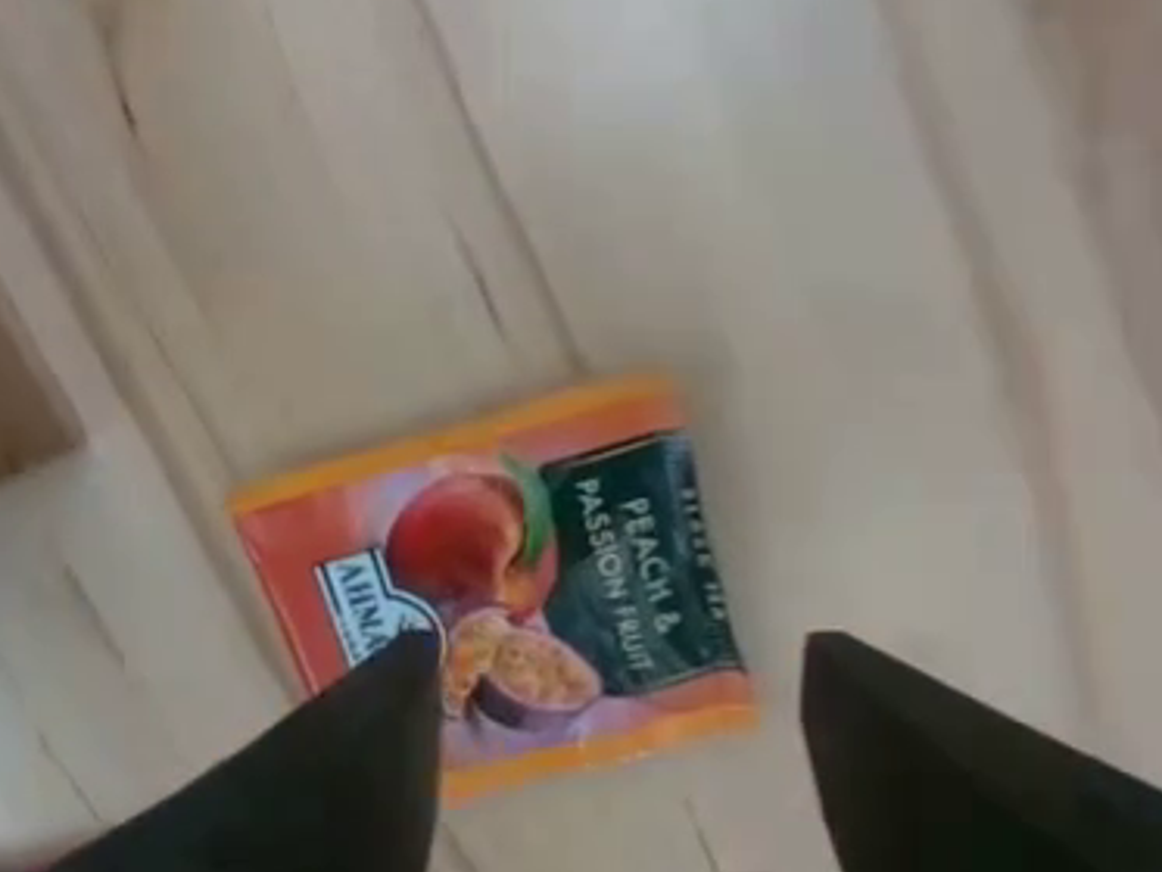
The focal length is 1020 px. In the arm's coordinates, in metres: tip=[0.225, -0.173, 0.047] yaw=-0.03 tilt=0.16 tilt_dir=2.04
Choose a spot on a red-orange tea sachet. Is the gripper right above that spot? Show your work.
Red-orange tea sachet: at (500, 587)
Where the gripper would land: (620, 534)
Gap right in the image: about -0.020 m
Gap up in the image: about -0.009 m
Image right, in the arm's axes = (cos(yaw), sin(yaw)) = (cos(-0.03), sin(-0.03)) = (1.000, -0.030)
Image up, in the arm's axes = (-sin(yaw), cos(yaw)) = (0.030, 1.000)
Move = gap right * image right + gap up * image up = -0.020 * (1.000, -0.030) + (-0.009) * (0.030, 1.000) = (-0.020, -0.008) m
Target = tip + move = (0.225, -0.173) + (-0.020, -0.008) = (0.205, -0.181) m
Distance to move = sqrt((-0.020)^2 + (-0.008)^2) = 0.022 m
Lined up (within 0.02 m)? 0.022 >= 0.02, so no
